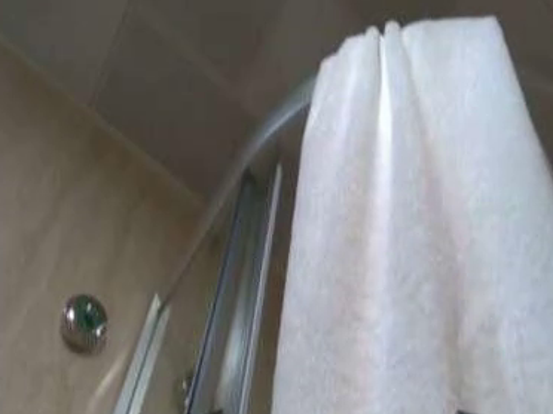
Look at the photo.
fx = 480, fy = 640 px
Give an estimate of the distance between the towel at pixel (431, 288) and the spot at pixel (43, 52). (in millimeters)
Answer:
1181
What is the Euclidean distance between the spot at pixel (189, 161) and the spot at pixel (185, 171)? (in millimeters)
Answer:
31
